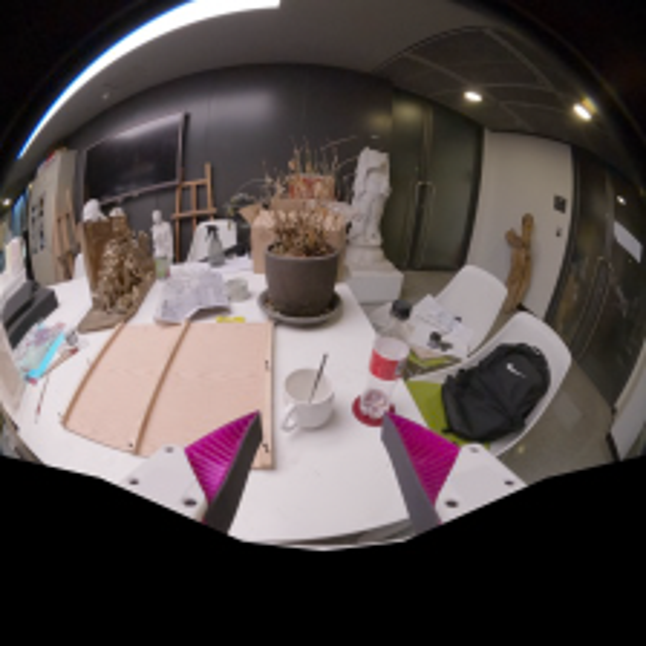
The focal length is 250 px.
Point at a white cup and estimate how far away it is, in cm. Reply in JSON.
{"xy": [298, 385], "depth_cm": 47.1}
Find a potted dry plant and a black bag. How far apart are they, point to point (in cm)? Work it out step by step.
Potted dry plant: pixel (301, 266), depth: about 65.5 cm
Black bag: pixel (488, 399), depth: about 72.4 cm
Offset in the image plane: about 77.1 cm
Depth offset = 72.4 - 65.5 = 6.9 cm
Total distance = sqrt(offset in the image plane^2 + depth offset^2) = sqrt(77.1^2 + 6.9^2) = 77.4 cm
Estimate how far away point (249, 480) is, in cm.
34.3
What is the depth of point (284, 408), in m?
0.486
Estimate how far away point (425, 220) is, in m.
3.136
